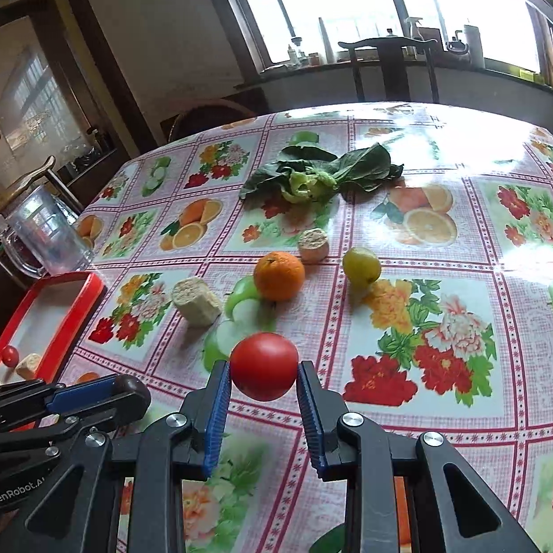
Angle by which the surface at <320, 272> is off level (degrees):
0
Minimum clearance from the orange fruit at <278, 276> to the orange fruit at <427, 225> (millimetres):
99
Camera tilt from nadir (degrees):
47
